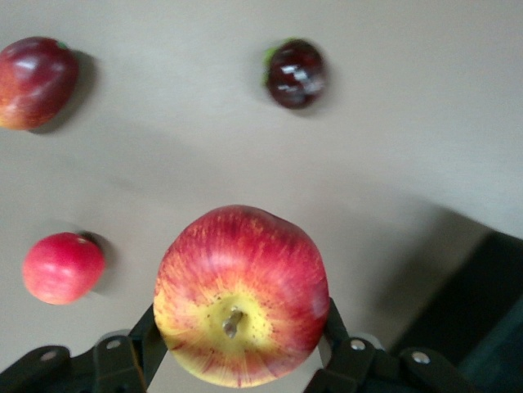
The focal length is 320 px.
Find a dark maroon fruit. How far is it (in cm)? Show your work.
Location: (295, 74)
Opposite edges: (273, 98), (319, 51)
Size in the image = √((319 - 273)² + (98 - 51)²) = 66 px
Physical size ≈ 5.6 cm
Depth = focal length · physical size / size in the image = 320 · 5.6 / 66 = 27.2 cm
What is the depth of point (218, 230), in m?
0.12
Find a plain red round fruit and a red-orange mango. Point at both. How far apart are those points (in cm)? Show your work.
Plain red round fruit: at (63, 268), depth ≈ 33.3 cm
Red-orange mango: at (33, 83), depth ≈ 31.0 cm
Difference in the image plane ≈ 18.8 cm
Depth difference = 33.3 - 31.0 = 2.3 cm
Straight-line distance = √(difference in the image plane² + depth difference²) = √(18.8² + 2.3²) = 18.9 cm
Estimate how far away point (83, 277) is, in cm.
34.4
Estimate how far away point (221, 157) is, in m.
0.35
